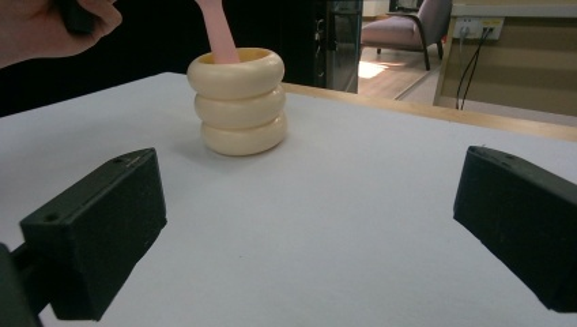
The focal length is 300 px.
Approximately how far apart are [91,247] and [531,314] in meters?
0.21

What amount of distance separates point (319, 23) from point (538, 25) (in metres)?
0.90

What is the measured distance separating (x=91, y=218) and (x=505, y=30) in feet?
5.05

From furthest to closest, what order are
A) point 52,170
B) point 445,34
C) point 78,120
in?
point 445,34
point 78,120
point 52,170

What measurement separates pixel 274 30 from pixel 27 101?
98.1 centimetres

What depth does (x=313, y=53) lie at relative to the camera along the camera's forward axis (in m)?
1.55

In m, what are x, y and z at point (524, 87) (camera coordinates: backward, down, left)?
(-1.220, -0.314, -0.984)

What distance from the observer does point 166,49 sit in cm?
99.2

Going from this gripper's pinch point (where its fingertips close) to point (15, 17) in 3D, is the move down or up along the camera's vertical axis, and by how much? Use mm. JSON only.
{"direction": "up", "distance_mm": 130}

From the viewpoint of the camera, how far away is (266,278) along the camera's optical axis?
19.2 cm

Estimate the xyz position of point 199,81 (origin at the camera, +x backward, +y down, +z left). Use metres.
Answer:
(-0.289, -0.081, 0.087)

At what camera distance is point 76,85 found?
2.617 ft

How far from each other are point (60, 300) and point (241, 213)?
0.19 meters

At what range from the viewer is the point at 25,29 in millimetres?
257

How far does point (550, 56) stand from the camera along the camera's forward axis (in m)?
1.14

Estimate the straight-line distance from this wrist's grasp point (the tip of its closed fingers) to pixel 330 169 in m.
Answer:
0.19

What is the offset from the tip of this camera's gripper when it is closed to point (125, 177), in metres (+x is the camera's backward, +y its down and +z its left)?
(0.041, -0.003, 0.048)

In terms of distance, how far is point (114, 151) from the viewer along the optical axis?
357 mm

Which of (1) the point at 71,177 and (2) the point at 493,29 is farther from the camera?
(2) the point at 493,29

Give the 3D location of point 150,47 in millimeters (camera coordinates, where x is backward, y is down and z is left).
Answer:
(-943, -373, 441)

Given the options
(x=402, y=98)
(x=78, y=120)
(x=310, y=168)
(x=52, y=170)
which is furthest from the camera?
(x=402, y=98)

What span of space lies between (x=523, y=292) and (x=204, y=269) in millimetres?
196

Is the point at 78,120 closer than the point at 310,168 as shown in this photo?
No

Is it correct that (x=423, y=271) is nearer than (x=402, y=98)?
Yes

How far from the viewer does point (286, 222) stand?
9.25 inches

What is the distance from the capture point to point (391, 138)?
1.138ft

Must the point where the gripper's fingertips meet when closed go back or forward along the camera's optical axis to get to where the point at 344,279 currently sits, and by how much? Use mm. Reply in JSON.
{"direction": "forward", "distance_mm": 75}
